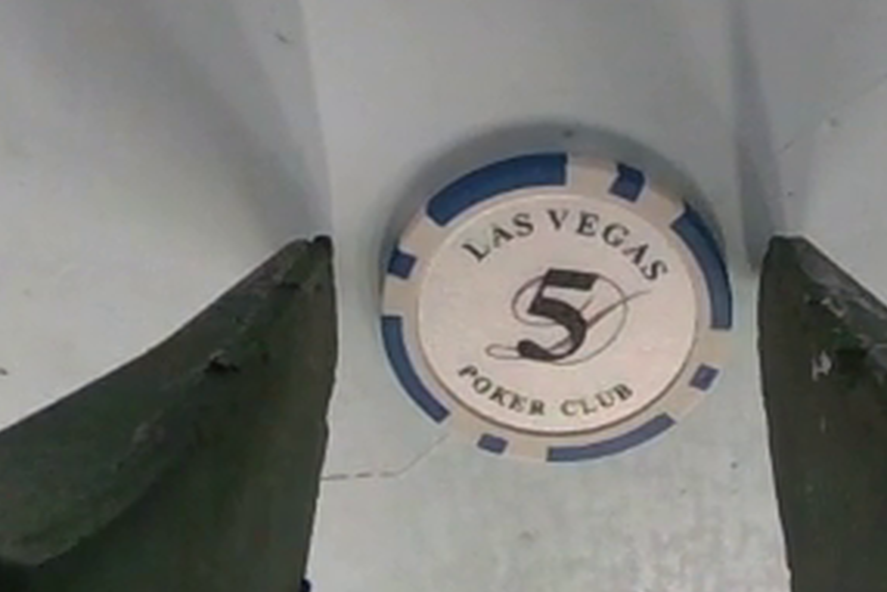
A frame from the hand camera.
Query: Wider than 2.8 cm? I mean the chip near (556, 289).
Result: Yes.
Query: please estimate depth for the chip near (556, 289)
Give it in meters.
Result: Roughly 0.150 m.
